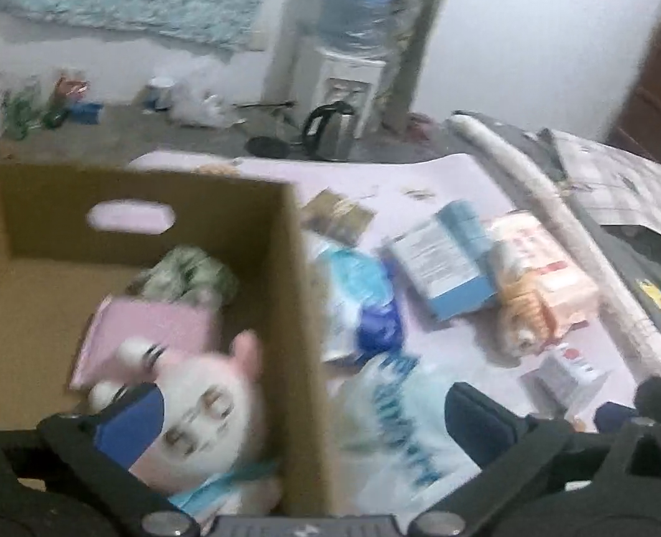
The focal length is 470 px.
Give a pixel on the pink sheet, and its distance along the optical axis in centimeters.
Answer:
(456, 173), 75.6 centimeters

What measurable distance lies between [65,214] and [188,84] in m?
1.51

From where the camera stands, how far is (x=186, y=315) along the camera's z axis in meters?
0.36

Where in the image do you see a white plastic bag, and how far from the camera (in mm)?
(399, 427), 271 mm

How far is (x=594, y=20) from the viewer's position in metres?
2.03

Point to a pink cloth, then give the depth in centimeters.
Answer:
[156,323], 35.0 centimeters

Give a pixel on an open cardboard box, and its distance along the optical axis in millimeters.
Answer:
[50,203], 367 millimeters

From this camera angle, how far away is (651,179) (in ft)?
2.89

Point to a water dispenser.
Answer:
(355, 30)

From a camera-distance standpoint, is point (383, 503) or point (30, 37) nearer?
point (383, 503)

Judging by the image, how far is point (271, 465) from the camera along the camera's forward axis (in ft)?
0.90

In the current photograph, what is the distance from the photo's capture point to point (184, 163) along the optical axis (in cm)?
58.7

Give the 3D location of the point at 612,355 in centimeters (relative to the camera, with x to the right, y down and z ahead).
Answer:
(38.5, 11.4, 53.8)

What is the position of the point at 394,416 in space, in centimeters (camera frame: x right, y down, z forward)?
(4.1, 9.2, 27.8)

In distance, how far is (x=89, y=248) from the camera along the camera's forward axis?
1.336ft

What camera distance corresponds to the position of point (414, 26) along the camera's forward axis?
1758mm

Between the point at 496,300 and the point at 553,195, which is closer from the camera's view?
the point at 496,300

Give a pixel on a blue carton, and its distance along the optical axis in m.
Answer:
(443, 254), 0.515 m

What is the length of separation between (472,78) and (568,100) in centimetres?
74.8

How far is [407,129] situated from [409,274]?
1.67 metres

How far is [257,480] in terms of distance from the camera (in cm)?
25.9

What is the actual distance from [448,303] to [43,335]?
1.317 feet

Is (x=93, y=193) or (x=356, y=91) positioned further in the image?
(x=356, y=91)
